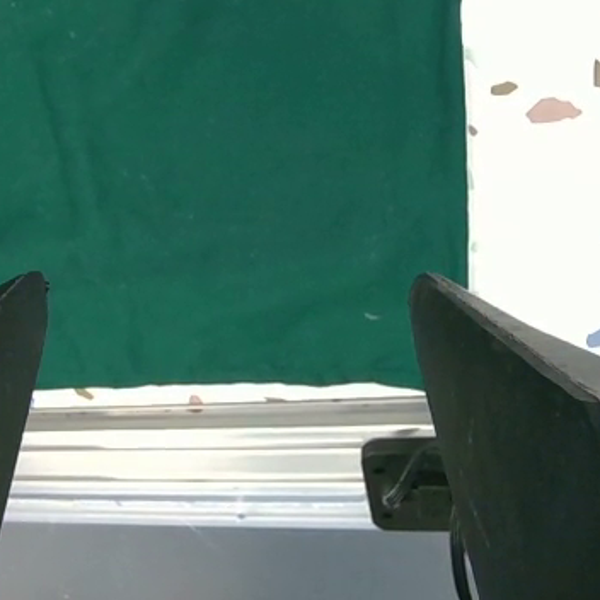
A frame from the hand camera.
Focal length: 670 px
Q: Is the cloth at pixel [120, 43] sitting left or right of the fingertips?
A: left
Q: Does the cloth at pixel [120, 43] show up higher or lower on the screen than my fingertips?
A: higher
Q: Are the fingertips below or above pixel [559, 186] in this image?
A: below
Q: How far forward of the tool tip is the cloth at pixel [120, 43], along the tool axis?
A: 0.156 m
